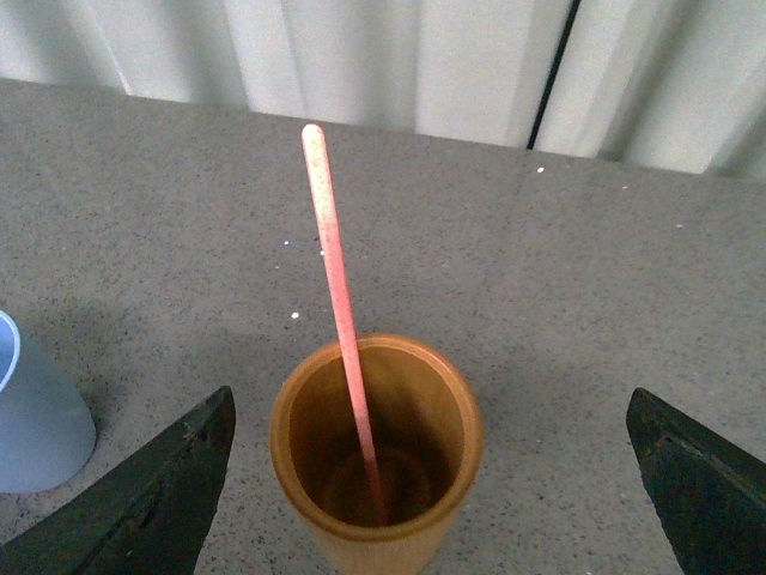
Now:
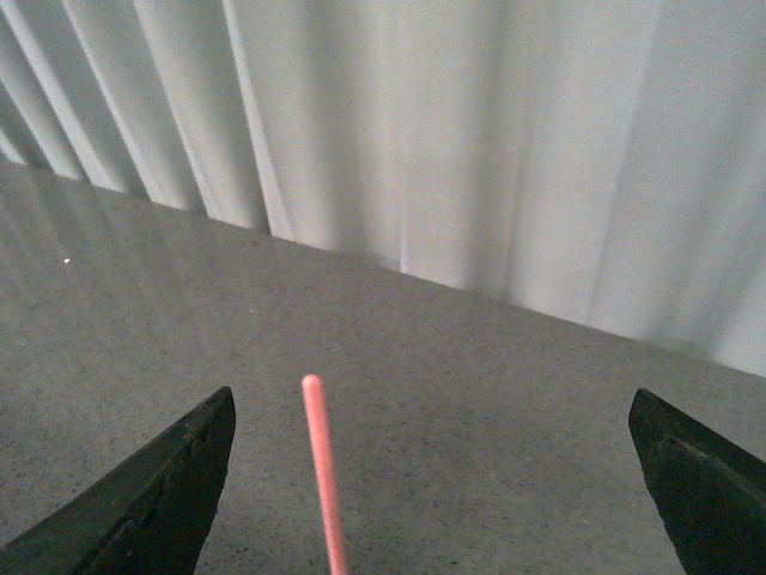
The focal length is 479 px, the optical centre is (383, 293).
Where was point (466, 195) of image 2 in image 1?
out of view
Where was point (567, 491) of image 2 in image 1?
[260, 251]
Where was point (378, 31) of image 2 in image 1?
out of view
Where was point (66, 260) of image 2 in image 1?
out of view
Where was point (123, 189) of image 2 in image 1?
out of view
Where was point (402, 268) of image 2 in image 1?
[127, 90]
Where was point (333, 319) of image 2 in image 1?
[43, 146]
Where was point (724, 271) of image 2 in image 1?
[406, 43]
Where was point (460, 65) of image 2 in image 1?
out of view
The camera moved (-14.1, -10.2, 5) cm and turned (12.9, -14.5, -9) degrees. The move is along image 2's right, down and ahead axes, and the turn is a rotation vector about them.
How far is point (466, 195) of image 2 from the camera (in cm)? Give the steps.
Same point in image 1: out of view, so can't triangulate
Estimated depth: about 49.2 cm
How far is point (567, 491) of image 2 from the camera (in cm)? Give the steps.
Same point in image 1: (260, 251)
Lens distortion: small
With the camera's turn undone = (260, 251) rotated by (-12.9, 14.5, 9) degrees = (383, 350)
Shift in x = 383 - 567 = -184 px
Pixels from centre = 383 - 383 = 0 px
Depth = (focal length * move right - pixels from centre * move ahead) / shift = (479 * (-14.1) - 0 * 5) / (-184) = (-6753.9 - 0) / (-184) = -6753.9 / (-184) = 36.7 cm
